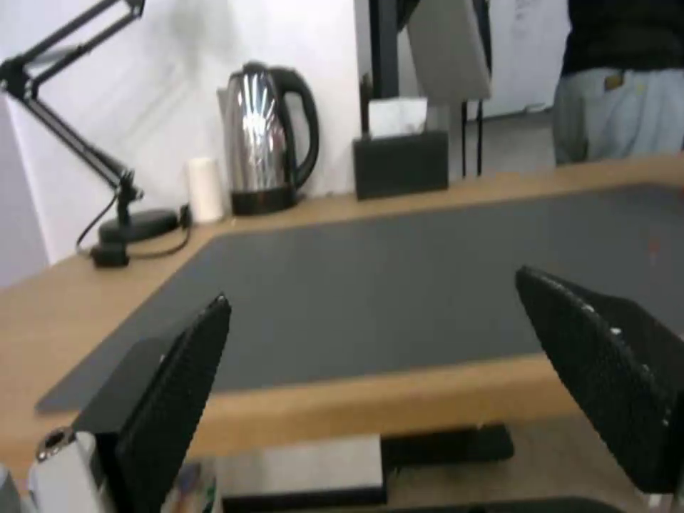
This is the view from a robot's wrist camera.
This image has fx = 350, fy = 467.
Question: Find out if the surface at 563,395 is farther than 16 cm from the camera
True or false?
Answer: True

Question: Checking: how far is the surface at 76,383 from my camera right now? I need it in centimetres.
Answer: 29 cm

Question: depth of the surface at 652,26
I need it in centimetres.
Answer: 101 cm

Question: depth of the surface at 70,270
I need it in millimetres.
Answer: 561 mm

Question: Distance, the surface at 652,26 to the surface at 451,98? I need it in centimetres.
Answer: 91 cm

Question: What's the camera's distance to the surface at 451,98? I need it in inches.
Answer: 73 in

